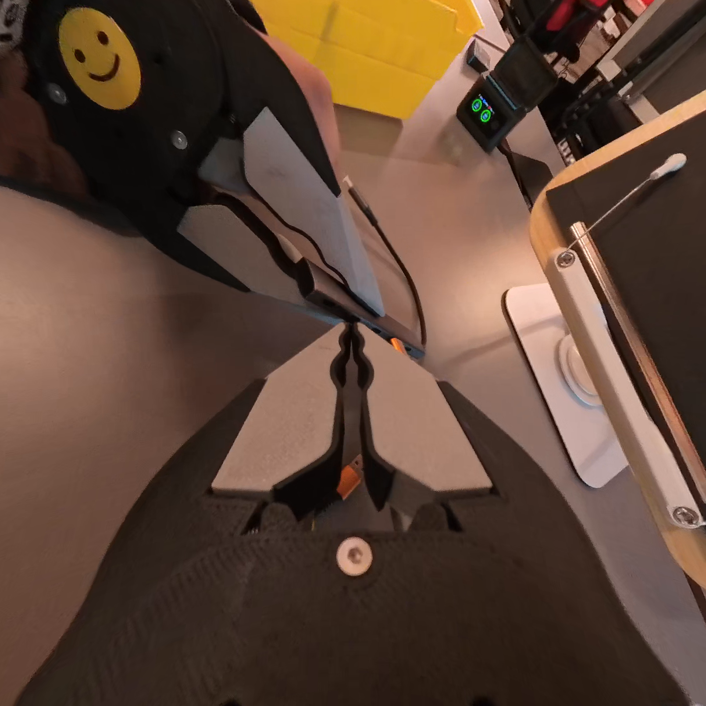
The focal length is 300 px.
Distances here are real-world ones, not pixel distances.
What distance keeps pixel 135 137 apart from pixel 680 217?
327mm

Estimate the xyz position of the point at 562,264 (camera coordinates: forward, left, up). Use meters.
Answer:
(0.229, -0.162, 0.068)

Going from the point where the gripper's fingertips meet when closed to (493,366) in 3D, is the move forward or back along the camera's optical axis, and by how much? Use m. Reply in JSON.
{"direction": "forward", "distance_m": 0.143}

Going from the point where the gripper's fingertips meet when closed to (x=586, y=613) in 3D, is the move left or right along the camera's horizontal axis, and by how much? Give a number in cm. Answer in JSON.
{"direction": "right", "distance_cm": 3.8}

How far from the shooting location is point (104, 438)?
15.4 cm

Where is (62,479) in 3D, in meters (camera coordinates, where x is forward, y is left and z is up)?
(0.143, 0.140, -0.061)

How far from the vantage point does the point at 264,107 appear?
11.2 centimetres

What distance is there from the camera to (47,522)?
13.6 cm

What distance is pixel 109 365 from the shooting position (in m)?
0.164

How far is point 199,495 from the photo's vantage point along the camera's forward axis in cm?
6.3

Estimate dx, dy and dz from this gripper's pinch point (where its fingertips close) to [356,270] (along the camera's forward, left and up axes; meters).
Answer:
(-0.008, -0.002, 0.026)

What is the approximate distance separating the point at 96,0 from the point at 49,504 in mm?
198

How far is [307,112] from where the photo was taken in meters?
0.112

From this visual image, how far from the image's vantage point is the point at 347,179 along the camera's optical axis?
0.271 metres

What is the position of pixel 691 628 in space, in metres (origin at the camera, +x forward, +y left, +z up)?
(0.299, -0.342, -0.278)

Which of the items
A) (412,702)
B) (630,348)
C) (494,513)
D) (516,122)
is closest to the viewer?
(412,702)

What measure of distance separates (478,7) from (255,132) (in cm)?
80.7

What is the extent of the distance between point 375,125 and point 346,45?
0.276ft

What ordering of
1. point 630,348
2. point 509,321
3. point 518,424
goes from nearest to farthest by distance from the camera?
point 630,348
point 518,424
point 509,321

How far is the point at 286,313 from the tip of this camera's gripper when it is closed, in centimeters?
8.3

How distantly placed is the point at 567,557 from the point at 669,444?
0.243 metres

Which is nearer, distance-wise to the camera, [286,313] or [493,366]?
[286,313]

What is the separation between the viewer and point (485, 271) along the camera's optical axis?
1.105 ft

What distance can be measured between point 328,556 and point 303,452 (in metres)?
0.026

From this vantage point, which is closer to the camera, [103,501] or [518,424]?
[103,501]

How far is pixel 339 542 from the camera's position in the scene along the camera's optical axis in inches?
2.03

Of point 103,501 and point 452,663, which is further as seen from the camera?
point 103,501
